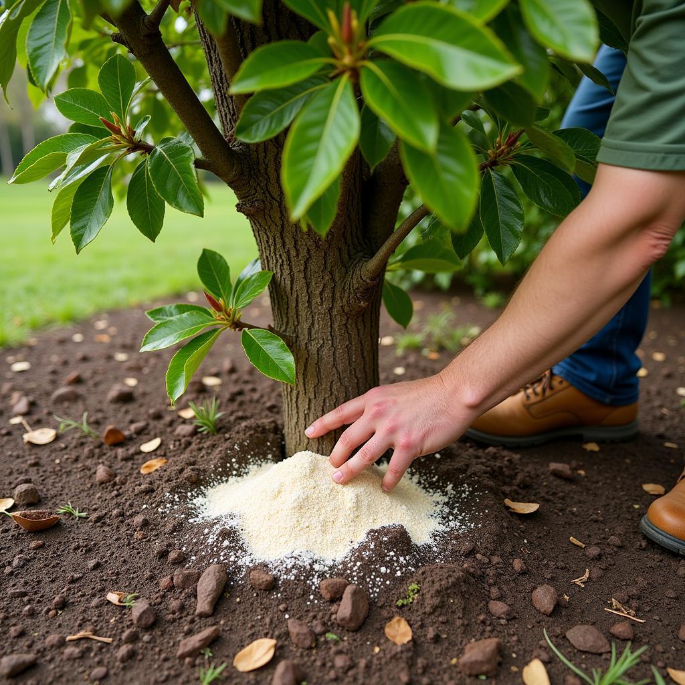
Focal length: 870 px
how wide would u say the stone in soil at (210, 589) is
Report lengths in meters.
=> About 0.03 meters, judging by the image.
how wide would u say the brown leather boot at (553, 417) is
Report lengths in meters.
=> About 0.10 meters, judging by the image.
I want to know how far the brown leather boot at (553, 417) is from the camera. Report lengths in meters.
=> Approximately 1.32 meters.
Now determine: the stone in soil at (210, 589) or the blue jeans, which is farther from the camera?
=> The blue jeans is further away.
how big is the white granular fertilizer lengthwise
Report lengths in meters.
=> It measures roughly 0.29 meters.
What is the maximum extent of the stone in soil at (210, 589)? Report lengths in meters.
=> I'd put the stone in soil at (210, 589) at 0.06 meters.
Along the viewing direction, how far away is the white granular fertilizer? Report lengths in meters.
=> Maybe 1.02 meters.
